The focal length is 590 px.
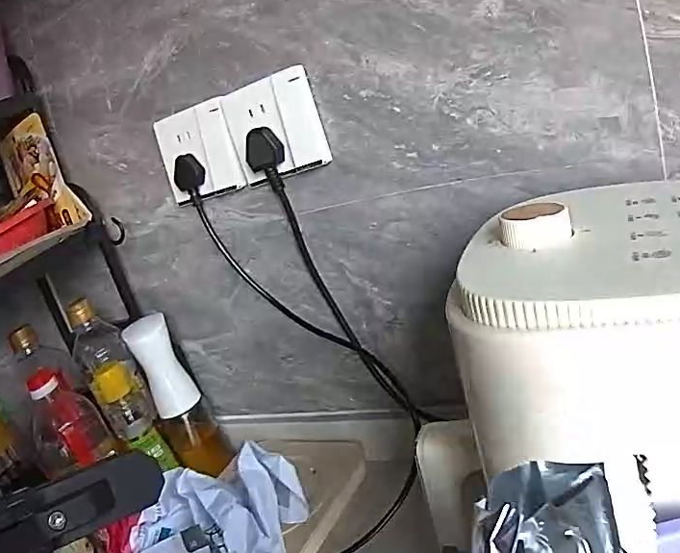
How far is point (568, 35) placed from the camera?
380 mm

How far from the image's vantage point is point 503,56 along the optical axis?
0.41 metres

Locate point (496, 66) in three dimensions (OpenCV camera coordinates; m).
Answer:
(0.107, -0.160, 0.413)

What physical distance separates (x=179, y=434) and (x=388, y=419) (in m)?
0.23

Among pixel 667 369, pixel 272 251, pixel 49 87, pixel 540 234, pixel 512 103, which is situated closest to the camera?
pixel 667 369

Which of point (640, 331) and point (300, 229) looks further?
point (300, 229)

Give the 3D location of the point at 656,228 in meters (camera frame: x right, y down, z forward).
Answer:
(0.157, -0.030, 0.269)

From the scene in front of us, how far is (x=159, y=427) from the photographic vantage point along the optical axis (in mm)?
621

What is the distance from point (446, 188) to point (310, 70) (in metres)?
0.15

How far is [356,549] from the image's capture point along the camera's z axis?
458 millimetres

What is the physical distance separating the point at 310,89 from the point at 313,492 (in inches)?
14.23

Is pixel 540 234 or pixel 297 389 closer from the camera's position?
pixel 540 234

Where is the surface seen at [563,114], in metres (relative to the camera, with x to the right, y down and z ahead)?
(0.156, -0.125, 0.404)

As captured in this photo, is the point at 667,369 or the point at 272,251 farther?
the point at 272,251

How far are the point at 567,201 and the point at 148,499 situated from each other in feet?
0.97

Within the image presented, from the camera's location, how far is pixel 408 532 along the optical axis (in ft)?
1.56

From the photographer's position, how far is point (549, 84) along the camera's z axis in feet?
1.31

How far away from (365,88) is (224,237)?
0.21m

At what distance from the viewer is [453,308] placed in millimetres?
278

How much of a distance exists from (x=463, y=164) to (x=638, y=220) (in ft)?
0.61

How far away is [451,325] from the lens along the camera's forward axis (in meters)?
0.27

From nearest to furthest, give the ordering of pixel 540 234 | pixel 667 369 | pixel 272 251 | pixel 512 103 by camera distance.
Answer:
pixel 667 369, pixel 540 234, pixel 512 103, pixel 272 251

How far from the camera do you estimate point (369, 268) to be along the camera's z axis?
0.53m
